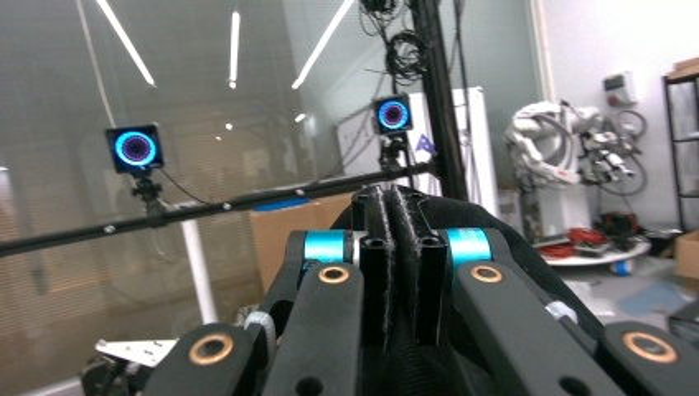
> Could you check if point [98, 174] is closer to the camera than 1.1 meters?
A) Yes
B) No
B
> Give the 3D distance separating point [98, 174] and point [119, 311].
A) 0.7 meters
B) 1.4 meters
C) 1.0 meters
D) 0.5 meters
C
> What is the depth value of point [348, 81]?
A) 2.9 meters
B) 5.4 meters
A
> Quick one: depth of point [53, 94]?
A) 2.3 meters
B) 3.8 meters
A
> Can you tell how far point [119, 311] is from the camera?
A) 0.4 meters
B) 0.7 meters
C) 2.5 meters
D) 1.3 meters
C
